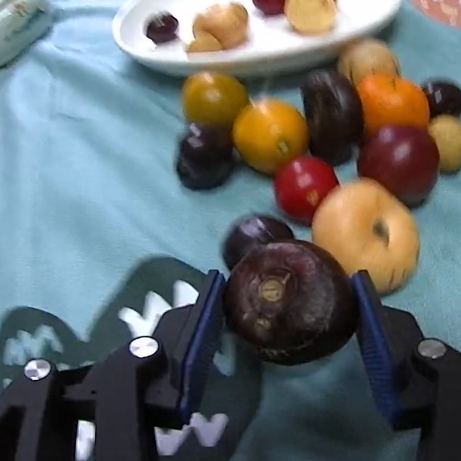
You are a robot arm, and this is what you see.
Which way should the wrist shift in the image, right or left, to go from hovering above the pale yellow fruit at (368, 233) to hovering above the dark maroon fruit at (290, 305)?
Left
To hold on to the pale yellow fruit at (368, 233) with a single half-width crop, which side should I cut away, right or left?
Left
If pixels are streamed from the bottom row upward, does the dark maroon fruit at (290, 305) arrive after the pale yellow fruit at (368, 233)?
No
